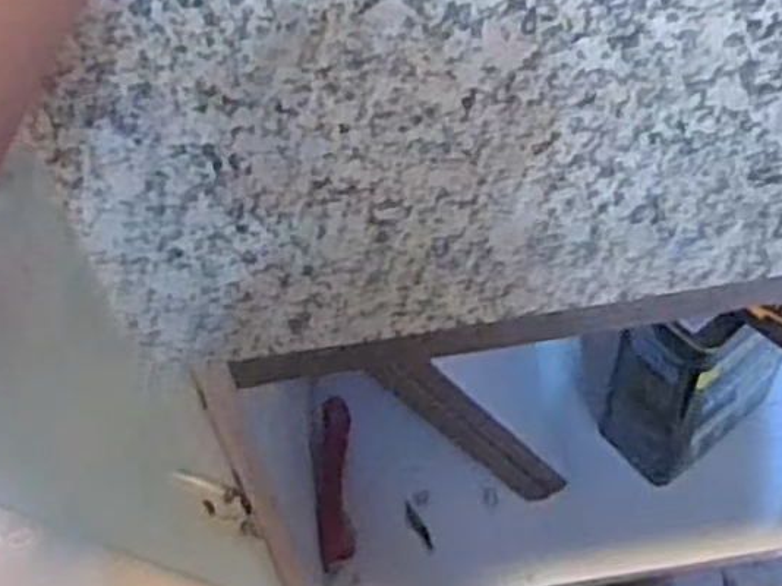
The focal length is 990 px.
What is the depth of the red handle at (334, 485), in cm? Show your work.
Endpoints: (331, 397), (337, 573)
Physical size ≈ 16.9 cm
Size in pixels = √((337 − 331)² + (573 − 397)²) = 176 px
Distance from the camera = focal length × physical size / size in pixels = 990 × 16.9 / 176 = 95.1 cm
